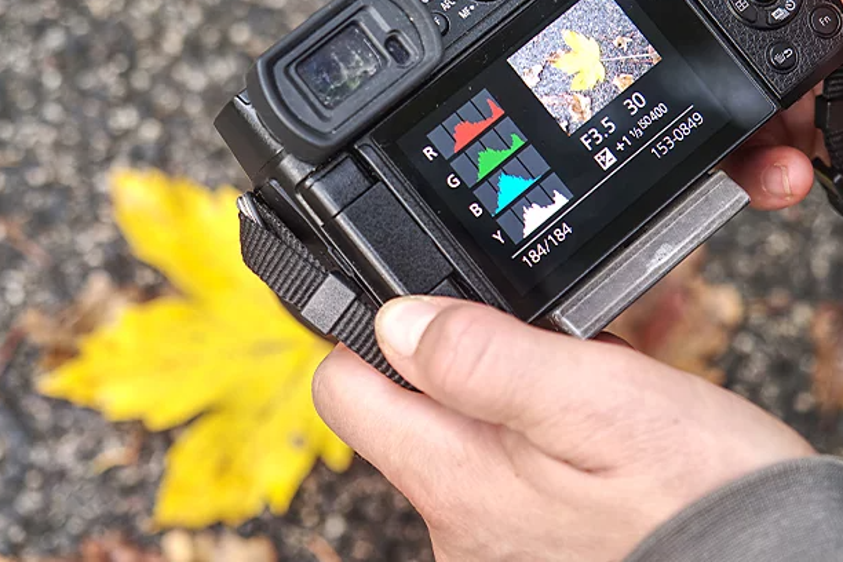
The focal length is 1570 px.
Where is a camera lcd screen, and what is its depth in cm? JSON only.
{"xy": [575, 123], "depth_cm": 32.0}
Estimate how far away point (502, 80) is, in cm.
31.8
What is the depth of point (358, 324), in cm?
31.5
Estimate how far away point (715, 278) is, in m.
0.420
